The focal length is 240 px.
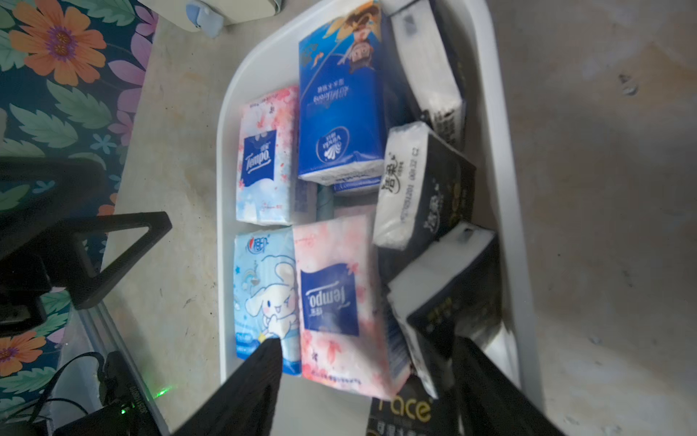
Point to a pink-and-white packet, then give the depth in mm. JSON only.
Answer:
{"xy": [335, 298], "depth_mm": 109}

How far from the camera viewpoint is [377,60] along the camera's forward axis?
0.107m

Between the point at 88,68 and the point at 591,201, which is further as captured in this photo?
the point at 88,68

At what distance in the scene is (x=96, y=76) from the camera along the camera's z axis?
15.46 inches

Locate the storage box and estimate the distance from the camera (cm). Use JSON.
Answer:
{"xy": [227, 189], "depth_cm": 15.2}

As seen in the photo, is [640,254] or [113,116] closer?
[640,254]

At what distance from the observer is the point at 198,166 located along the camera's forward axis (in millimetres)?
284

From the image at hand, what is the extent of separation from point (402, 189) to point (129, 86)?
1.826ft

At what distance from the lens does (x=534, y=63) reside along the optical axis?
5.17 inches

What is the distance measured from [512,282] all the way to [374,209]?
2.41 inches

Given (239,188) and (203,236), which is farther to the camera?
(203,236)

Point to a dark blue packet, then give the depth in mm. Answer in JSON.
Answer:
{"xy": [339, 113], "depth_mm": 113}

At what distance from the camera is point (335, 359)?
0.357 ft

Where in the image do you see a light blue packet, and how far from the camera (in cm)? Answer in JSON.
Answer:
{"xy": [260, 294], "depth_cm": 13.3}

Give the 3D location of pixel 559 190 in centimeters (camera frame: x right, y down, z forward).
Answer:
(10.3, -1.1, 12.4)

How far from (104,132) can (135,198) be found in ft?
0.515

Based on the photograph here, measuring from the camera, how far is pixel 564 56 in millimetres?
125

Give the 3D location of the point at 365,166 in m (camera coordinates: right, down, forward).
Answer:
(0.004, -0.020, 0.112)

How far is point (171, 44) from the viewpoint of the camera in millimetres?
332

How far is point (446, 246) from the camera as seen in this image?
95 mm

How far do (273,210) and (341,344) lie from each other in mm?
72
